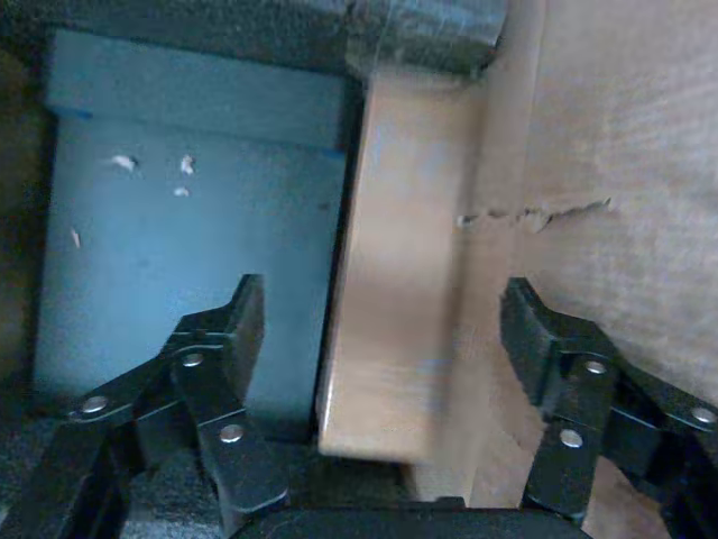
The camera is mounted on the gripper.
The nearer to the camera, of the point at (178, 231) and the box @ (406, 248), is the box @ (406, 248).
The direct distance between the box @ (406, 248) and the point at (440, 163) works out to 1.7 inches.
Going straight from the point at (135, 327) to the point at (424, 366) covers 6.9 inches.
The direct distance between the point at (664, 243) and the point at (277, 204) works out to 8.2 inches.
Between the point at (277, 204) and the point at (440, 163), the more distant from the lens is the point at (277, 204).
The point at (135, 327) sits 11.5 inches from the camera.
The point at (178, 231) and the point at (427, 167) sit about 6.0 inches from each other.
